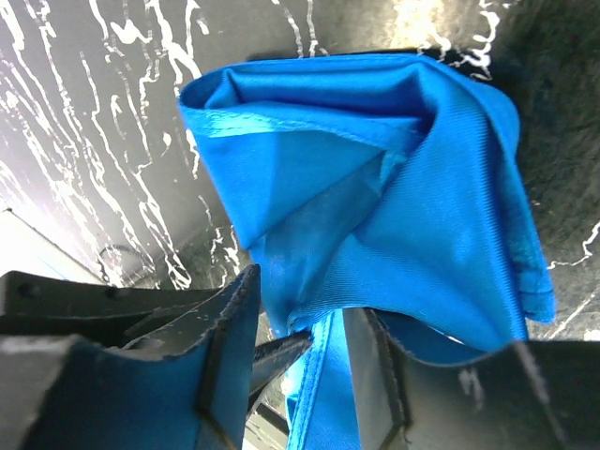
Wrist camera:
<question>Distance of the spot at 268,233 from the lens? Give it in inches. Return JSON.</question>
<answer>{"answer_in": 5.8}</answer>
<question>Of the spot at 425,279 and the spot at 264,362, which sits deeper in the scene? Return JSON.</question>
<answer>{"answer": "spot at 264,362"}</answer>
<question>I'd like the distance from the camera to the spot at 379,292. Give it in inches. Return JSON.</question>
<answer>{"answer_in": 4.1}</answer>
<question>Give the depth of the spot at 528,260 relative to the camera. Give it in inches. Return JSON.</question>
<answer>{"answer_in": 3.6}</answer>
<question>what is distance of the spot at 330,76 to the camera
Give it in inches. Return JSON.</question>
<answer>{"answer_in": 4.1}</answer>
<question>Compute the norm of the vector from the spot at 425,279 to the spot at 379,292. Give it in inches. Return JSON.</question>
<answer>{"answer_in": 0.5}</answer>
